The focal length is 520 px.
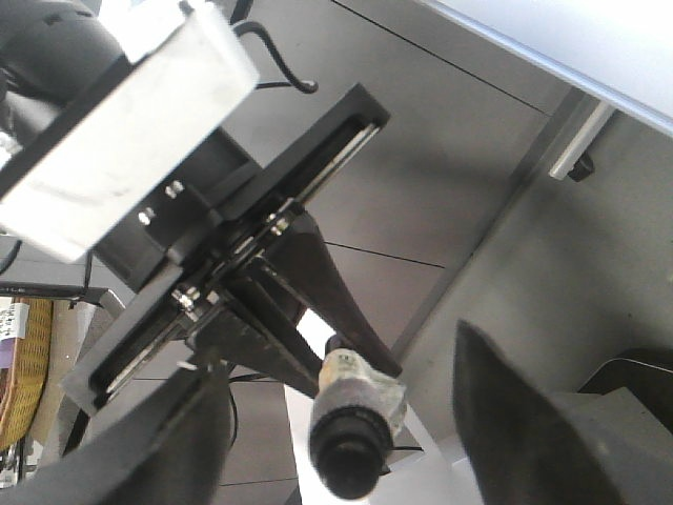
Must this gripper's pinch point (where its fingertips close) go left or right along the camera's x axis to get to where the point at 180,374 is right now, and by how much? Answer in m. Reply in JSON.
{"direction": "left", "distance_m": 0.032}

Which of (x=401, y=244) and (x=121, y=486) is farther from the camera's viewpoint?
(x=401, y=244)

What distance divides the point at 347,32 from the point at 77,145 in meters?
0.758

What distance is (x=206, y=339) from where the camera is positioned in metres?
0.191

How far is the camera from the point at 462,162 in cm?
105.6

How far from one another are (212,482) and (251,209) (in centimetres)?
10.0

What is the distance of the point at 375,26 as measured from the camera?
820mm

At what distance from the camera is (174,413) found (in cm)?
8.4

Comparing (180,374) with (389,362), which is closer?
(180,374)

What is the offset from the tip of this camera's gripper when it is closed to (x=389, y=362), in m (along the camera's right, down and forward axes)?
(0.018, 0.014, 0.079)

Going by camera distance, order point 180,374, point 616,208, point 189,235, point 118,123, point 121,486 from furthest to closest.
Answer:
point 616,208
point 189,235
point 118,123
point 180,374
point 121,486

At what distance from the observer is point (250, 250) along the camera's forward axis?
0.189 meters

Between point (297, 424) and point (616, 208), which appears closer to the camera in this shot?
point (297, 424)

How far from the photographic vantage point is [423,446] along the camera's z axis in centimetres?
58.3

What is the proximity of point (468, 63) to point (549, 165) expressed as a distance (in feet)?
1.109

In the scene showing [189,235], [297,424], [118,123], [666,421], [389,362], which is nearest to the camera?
[118,123]

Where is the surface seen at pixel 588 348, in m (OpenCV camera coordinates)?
(0.492, 0.209, 1.006)

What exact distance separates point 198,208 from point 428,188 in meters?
0.931

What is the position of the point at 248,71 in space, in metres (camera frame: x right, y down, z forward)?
(-0.021, -0.042, 0.129)

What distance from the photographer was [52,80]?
182mm

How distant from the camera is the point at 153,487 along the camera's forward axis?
7.3 centimetres

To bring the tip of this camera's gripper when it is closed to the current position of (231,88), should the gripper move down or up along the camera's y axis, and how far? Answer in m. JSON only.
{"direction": "up", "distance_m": 0.069}

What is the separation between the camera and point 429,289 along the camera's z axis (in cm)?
126.3

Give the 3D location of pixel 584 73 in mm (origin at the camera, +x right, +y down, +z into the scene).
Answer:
(200, -133, 417)

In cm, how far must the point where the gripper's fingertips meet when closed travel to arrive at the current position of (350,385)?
2.5

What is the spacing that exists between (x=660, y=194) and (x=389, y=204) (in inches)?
19.34

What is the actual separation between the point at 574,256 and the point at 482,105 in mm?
365
